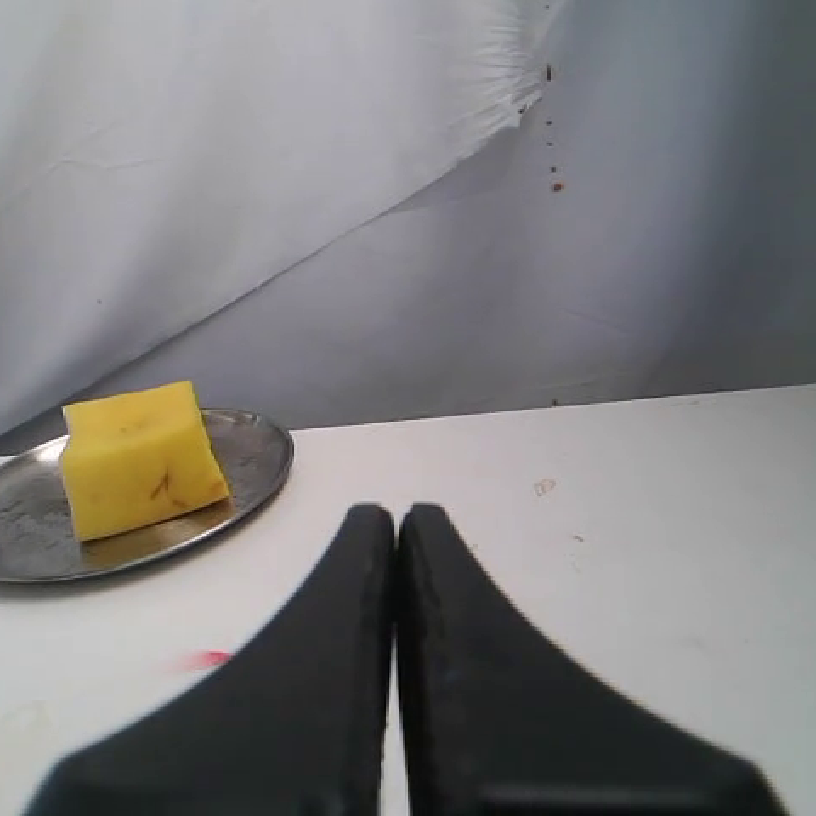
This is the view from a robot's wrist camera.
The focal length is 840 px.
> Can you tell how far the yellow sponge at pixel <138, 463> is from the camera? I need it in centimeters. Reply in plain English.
The distance from the camera to the yellow sponge at pixel <138, 463> is 59.3 centimeters.
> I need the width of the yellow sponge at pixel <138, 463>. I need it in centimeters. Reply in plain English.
The yellow sponge at pixel <138, 463> is roughly 10.1 centimeters across.
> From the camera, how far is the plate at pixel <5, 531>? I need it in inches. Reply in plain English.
From the lens, the plate at pixel <5, 531> is about 24.6 inches away.
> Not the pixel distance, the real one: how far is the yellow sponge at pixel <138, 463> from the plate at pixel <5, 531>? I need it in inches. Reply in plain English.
distance from the yellow sponge at pixel <138, 463> to the plate at pixel <5, 531> is roughly 4.9 inches
